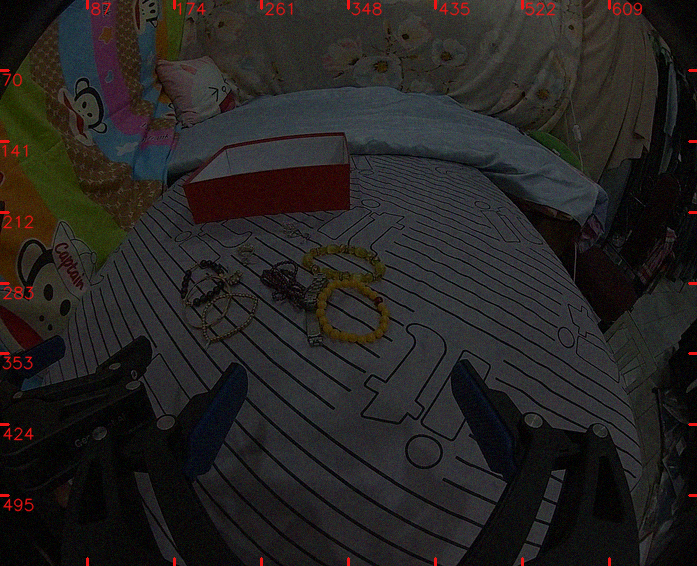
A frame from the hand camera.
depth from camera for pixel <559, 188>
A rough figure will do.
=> 50 centimeters
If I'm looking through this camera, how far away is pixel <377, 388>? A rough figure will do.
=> 19 centimeters
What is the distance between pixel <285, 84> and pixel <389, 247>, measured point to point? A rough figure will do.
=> 118 centimeters
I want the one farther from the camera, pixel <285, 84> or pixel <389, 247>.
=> pixel <285, 84>
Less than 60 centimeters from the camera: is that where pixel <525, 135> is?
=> no
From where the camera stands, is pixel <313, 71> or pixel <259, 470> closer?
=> pixel <259, 470>
